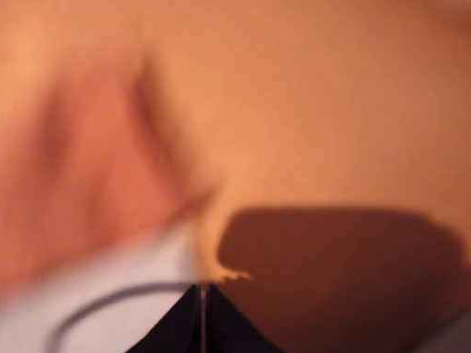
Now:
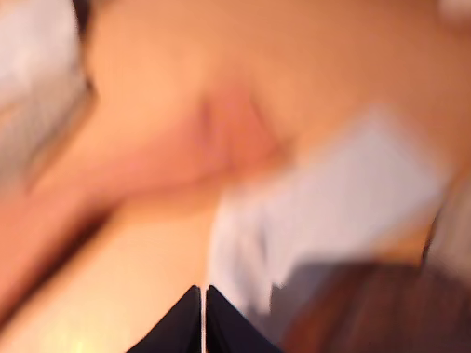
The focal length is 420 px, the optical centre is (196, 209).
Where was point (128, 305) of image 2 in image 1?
out of view
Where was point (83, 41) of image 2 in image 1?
out of view
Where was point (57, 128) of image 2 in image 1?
out of view
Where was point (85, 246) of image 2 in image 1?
out of view
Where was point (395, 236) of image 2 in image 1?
out of view
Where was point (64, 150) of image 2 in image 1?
out of view
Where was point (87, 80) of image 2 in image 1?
out of view
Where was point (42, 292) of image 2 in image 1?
out of view
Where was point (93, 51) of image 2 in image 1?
out of view
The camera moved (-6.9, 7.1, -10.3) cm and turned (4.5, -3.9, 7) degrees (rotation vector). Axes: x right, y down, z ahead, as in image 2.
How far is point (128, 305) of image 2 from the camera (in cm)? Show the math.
In image 1: out of view, so can't triangulate
Depth ~ 24.7 cm
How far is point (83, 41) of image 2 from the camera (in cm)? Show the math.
In image 1: out of view, so can't triangulate
Depth ~ 30.7 cm
